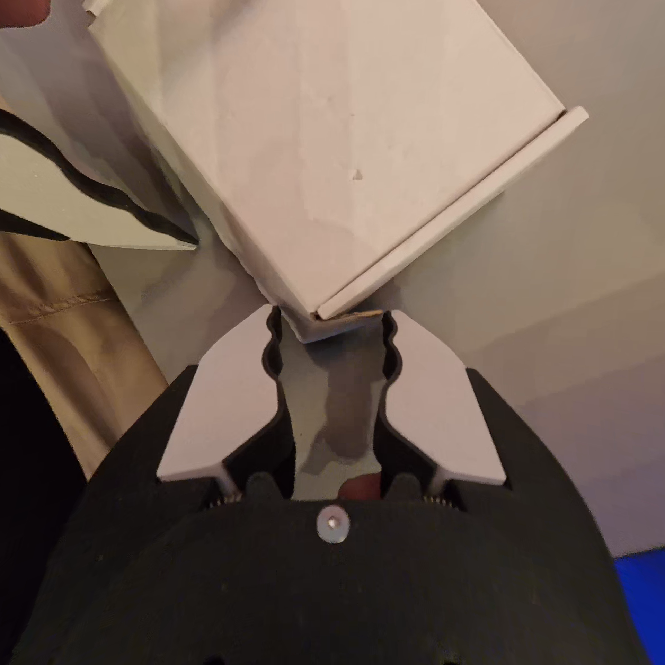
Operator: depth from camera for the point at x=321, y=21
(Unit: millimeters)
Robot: The camera is 97 mm from the point at x=321, y=21.
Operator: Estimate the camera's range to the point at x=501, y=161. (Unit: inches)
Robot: Close to 3.6 in.
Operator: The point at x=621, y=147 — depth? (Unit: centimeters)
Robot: 12.7 cm from the camera.
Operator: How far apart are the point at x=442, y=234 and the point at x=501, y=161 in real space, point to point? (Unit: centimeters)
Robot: roughly 2.7 cm
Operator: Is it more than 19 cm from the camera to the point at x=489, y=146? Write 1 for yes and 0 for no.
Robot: 0
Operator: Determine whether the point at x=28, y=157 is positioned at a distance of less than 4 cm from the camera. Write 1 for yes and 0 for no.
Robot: 0
